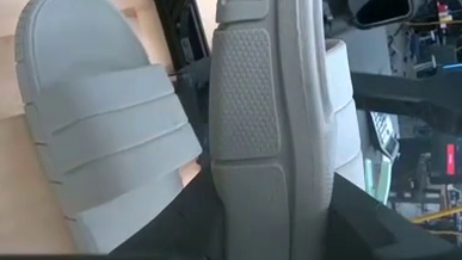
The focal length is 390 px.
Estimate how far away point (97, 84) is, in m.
0.229
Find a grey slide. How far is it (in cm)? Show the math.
Position in the image: (110, 129)
Edge pixels: (34, 140), (169, 80)
Size in the image = sqrt((169 - 34)^2 + (140 - 80)^2) = 148 px
Real size: about 9.2 cm
Depth = focal length * real size / size in the image = 390 * 9.2 / 148 = 24.2 cm
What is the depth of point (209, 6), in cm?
67.3
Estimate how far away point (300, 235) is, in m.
0.081
